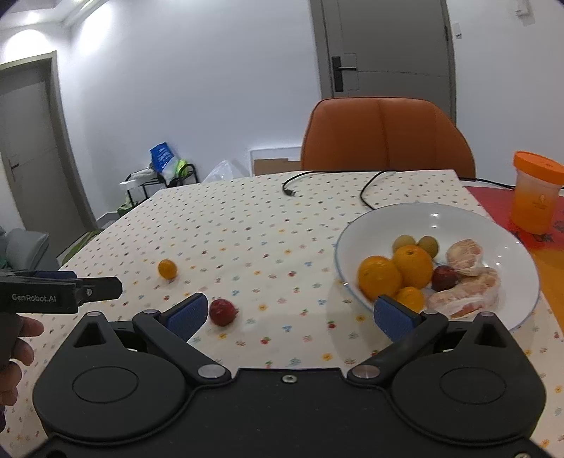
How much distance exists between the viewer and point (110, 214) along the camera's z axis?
7.561ft

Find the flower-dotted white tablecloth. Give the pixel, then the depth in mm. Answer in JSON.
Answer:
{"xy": [246, 232], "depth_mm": 352}

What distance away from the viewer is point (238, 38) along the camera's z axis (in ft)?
4.344

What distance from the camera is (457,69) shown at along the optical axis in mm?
1113

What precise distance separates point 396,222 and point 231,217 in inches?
9.40

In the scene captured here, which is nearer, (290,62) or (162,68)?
(290,62)

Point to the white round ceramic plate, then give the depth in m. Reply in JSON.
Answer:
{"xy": [458, 215], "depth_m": 0.264}

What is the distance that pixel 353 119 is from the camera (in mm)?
588

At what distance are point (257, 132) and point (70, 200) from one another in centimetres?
205.0

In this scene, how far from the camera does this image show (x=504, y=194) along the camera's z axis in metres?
0.377

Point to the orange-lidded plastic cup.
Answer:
[535,192]

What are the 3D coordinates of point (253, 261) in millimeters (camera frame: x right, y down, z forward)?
(-40, 32, 292)

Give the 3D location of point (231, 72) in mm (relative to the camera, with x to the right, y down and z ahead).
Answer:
(-380, -1043, 1452)

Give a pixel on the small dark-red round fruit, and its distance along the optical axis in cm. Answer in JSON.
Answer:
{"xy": [222, 311], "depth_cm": 21.0}

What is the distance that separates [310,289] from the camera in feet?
0.803

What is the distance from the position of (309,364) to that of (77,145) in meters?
2.868

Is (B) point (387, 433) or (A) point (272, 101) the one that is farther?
(A) point (272, 101)

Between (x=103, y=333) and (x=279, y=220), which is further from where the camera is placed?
(x=279, y=220)

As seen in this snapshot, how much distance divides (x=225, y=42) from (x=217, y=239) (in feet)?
5.342

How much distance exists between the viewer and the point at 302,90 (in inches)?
57.16

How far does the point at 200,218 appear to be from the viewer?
40.6cm
